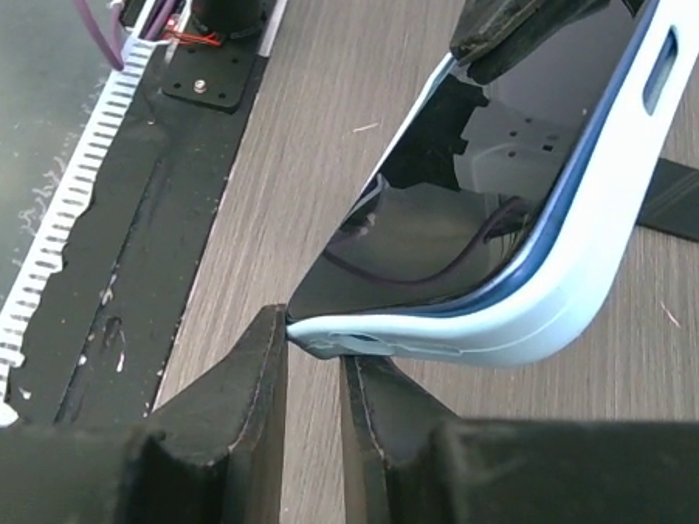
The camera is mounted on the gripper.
Which is nearer to the camera, would you say: the spot at pixel x=375, y=405 or the spot at pixel x=124, y=206? The spot at pixel x=375, y=405
In this picture, how far from the camera is the spot at pixel x=592, y=5? 14.8 centimeters
Depth reading at the spot at pixel x=679, y=397? 46.7 centimeters
Looking from the camera, how much further away is the spot at pixel x=422, y=70 than the spot at pixel x=250, y=228? 8.2 centimeters
Estimate how far the spot at pixel x=124, y=206 lies from the spot at pixel x=592, y=5 in the physical scene. 40.2 centimeters
If I'm looking through this camera, how far away is the spot at pixel x=334, y=162? 51.5 centimeters
Compute the norm of the vector from the spot at pixel x=375, y=405 to the spot at pixel x=250, y=228. 40.3 centimeters
